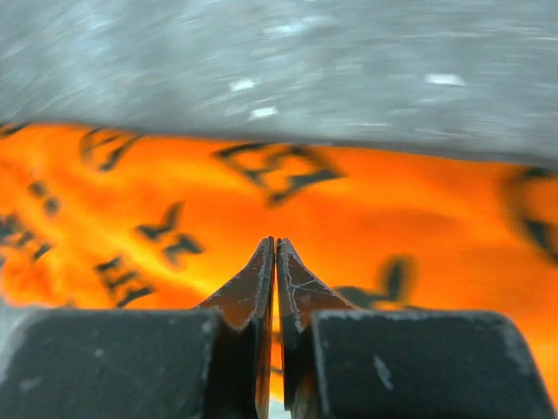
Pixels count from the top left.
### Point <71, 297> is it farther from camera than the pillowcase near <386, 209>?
Yes.

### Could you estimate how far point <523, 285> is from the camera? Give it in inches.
6.2 in.

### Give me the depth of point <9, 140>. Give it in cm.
32.3 cm.

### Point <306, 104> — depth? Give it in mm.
218 mm.

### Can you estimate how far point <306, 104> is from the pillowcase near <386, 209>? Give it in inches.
3.4 in.

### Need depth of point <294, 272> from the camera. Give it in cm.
10.4 cm.

